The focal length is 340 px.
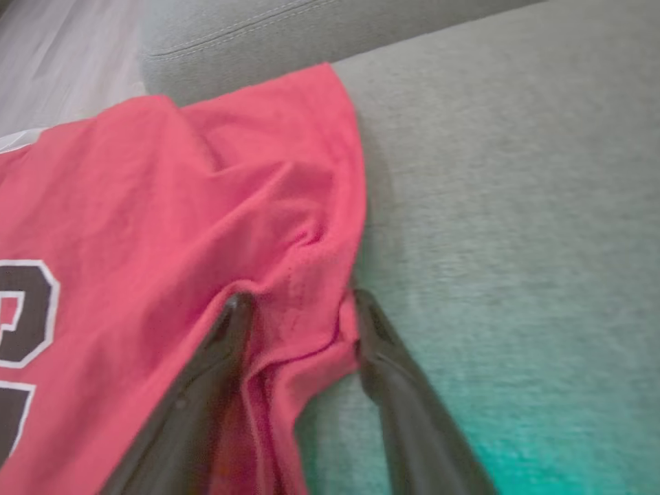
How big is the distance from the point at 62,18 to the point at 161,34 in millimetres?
1789

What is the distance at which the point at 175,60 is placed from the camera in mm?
342

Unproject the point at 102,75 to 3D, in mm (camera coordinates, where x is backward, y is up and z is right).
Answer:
(-1107, 586, -767)

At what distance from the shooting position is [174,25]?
339 millimetres

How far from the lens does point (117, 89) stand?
1.019 m

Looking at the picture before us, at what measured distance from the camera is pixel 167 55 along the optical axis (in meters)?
0.341

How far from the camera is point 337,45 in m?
0.322

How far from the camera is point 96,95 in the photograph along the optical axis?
1059mm

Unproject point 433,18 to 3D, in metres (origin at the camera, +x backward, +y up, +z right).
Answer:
(-0.304, 0.190, 0.085)

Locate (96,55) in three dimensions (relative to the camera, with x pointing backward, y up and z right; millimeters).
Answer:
(-1197, 707, -852)

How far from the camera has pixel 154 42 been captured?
0.344 m

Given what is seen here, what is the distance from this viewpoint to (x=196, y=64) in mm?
339

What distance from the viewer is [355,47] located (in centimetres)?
32.2
